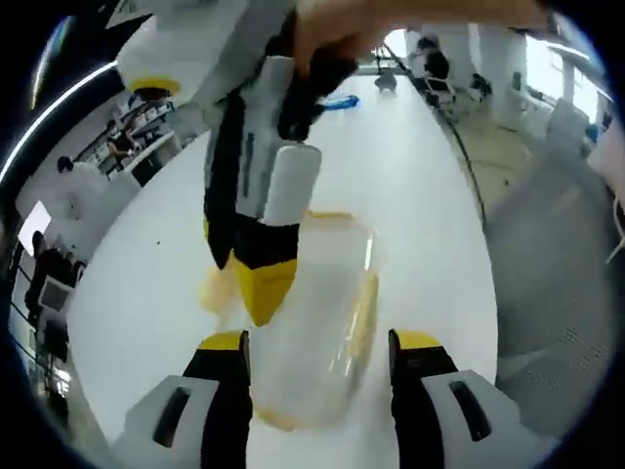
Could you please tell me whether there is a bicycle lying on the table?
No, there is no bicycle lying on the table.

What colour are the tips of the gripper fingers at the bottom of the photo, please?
Yellow and black

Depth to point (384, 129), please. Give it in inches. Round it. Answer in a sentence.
In camera coordinates, point (384, 129) has a depth of 19 in.

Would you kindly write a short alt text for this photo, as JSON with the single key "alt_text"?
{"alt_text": "Fisheye view from a gripper over a long table, with another gripper reaching toward a clear, yellow-edged object and people in the room beyond."}

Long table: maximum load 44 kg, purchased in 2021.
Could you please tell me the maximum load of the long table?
The maximum load of the long table is 44 kg.

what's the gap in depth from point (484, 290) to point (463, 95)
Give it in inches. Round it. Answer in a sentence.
From the viewpoint, point (463, 95) is farther than point (484, 290) by approximately 83 in.

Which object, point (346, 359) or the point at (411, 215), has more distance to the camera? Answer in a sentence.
As for point (346, 359) and the point at (411, 215), the farther away is the point at (411, 215).

